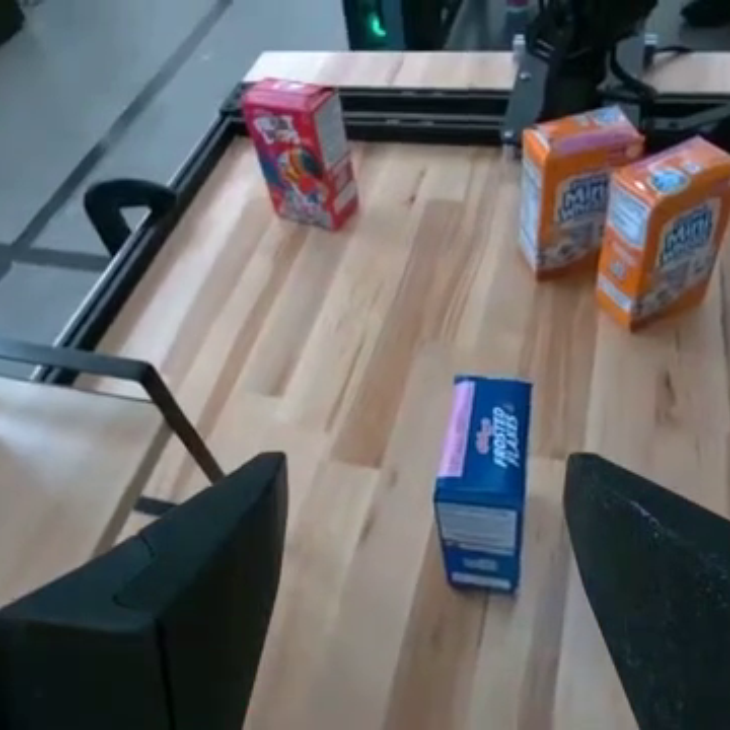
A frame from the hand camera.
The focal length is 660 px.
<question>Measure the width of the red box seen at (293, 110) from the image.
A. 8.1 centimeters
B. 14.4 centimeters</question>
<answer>A</answer>
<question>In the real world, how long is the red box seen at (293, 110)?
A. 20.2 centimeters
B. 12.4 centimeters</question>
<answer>B</answer>
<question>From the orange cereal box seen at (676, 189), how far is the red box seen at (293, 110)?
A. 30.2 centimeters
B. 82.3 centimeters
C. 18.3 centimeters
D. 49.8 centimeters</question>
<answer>A</answer>
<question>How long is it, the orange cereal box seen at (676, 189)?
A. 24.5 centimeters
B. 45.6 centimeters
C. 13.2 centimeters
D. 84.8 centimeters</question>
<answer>C</answer>
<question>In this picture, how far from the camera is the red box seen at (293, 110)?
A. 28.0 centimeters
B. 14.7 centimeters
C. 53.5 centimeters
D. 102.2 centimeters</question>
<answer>C</answer>
